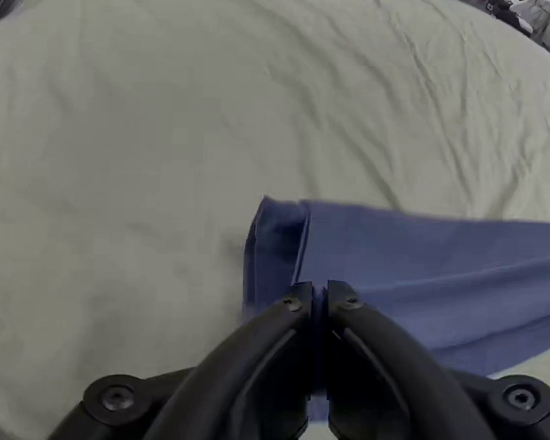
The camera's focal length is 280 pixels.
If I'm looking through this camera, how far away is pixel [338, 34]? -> 32.9 cm.
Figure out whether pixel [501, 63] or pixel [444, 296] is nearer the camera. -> Pixel [444, 296].
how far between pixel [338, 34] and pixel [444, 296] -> 36.2 cm.
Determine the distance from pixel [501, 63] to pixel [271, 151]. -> 60.9 cm.
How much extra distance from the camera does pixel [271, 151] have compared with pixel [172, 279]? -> 5.0 cm.
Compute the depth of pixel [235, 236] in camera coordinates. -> 19.2 cm.
